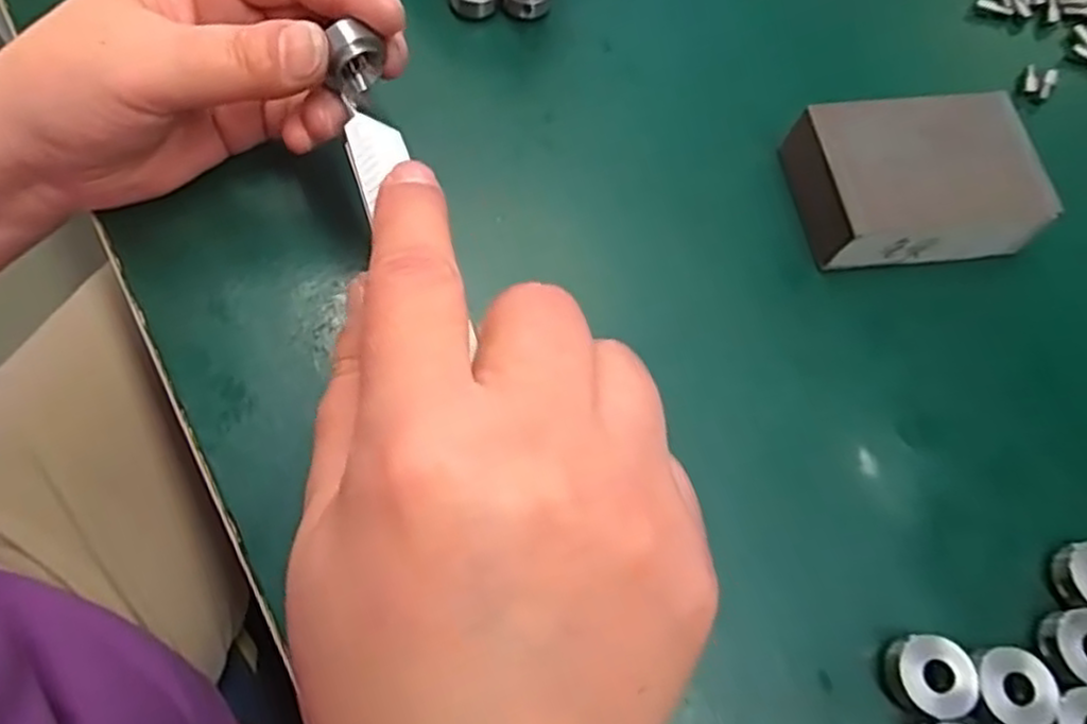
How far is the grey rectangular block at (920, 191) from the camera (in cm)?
26.1
